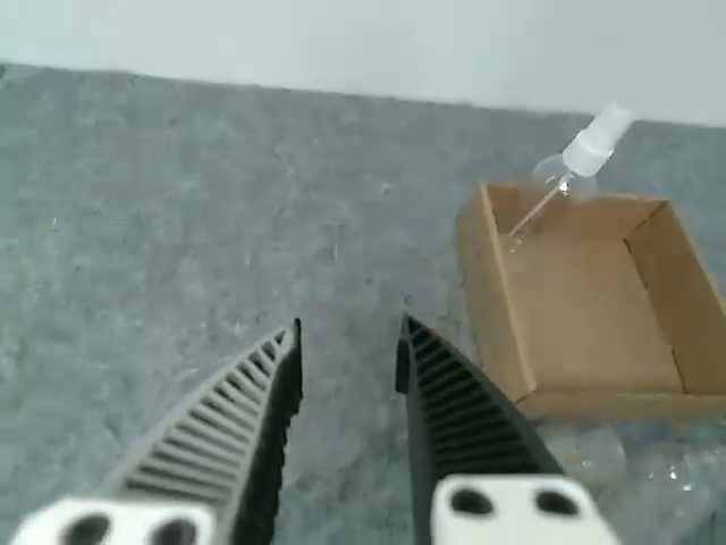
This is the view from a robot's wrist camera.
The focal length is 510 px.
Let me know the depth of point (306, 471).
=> 12.3 in
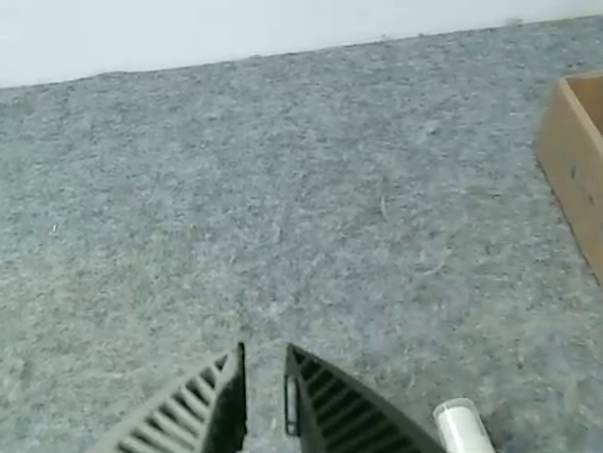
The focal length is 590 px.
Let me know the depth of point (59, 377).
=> 9.5 in
